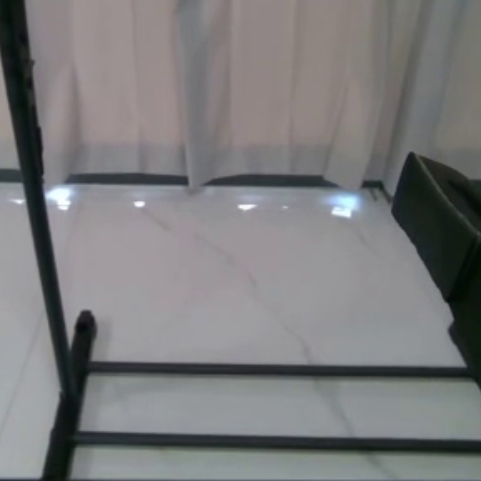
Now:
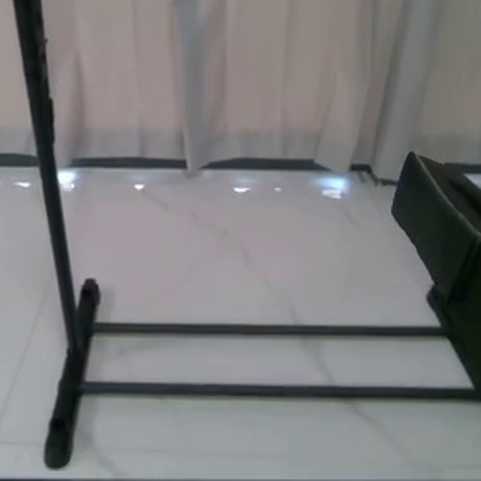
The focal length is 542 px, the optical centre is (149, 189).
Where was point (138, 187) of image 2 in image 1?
[138, 204]
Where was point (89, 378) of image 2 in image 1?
[83, 427]
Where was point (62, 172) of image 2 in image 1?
[56, 187]
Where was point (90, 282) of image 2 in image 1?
[86, 314]
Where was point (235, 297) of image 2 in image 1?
[242, 330]
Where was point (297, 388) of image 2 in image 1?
[310, 438]
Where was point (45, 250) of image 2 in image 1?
[39, 275]
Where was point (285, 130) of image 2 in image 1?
[293, 144]
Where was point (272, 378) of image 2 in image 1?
[283, 426]
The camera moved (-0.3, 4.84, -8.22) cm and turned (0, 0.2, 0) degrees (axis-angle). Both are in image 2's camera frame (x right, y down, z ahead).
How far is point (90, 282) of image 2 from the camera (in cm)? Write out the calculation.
Match in image 1: (86, 314)
Lens distortion: small
Without the rotation = (86, 314) rotated by (0, -0.2, 0) degrees = (84, 314)
Disparity in y = 314 - 282 = 32 px
Pixels from centre = 314 - 189 = 125 px
Depth = (focal length * move down - pixels from centre * move ahead) / disparity = (542 * 4.84 - 125 * (-8.22)) / 32 = (2623.28 - (-1027.5)) / 32 = 3650.78 / 32 = 114.1 cm
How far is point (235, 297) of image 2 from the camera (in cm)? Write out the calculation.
Match in image 1: (242, 330)
Lens distortion: small
Without the rotation = (242, 330) rotated by (0, -0.2, 0) degrees = (240, 330)
Disparity in y = 330 - 297 = 33 px
Pixels from centre = 330 - 189 = 141 px
Depth = (focal length * move down - pixels from centre * move ahead) / disparity = (542 * 4.84 - 141 * (-8.22)) / 33 = (2623.28 - (-1159.02)) / 33 = 3782.3 / 33 = 114.6 cm
